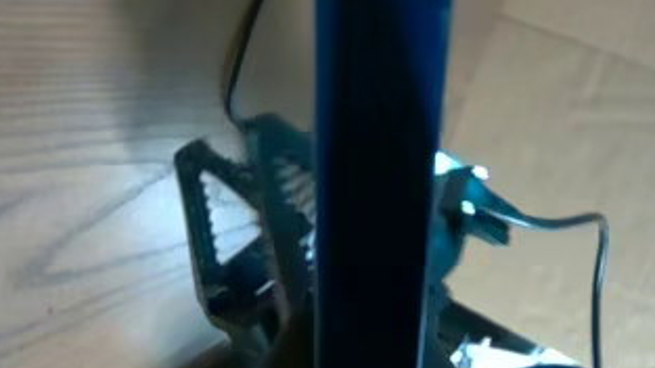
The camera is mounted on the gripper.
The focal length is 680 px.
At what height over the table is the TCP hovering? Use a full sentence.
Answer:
The fingertips are 20.1 cm off the table.
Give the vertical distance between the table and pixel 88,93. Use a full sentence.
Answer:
Measured up from the table, pixel 88,93 is at 0.0 cm.
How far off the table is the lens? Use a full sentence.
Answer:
The camera is 22.3 cm above the table.
